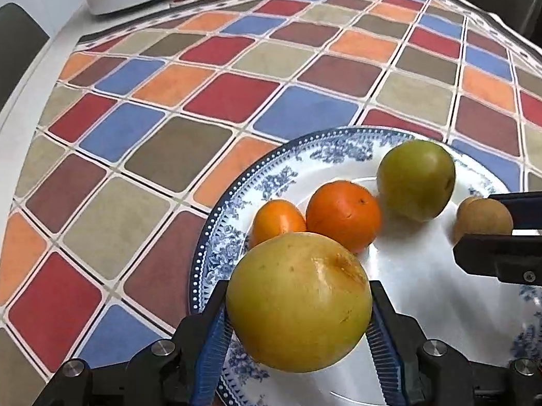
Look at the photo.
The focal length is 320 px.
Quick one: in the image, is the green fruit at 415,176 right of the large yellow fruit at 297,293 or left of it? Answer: Right.
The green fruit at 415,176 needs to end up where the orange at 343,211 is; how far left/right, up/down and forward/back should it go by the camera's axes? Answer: 0.040 meters to the left, 0.019 meters down, 0.004 meters back.
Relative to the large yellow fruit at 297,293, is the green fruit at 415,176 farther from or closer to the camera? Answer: Farther.
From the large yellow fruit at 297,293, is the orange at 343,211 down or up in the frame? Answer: Up.
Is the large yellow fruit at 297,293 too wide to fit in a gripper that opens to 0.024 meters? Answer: Yes.
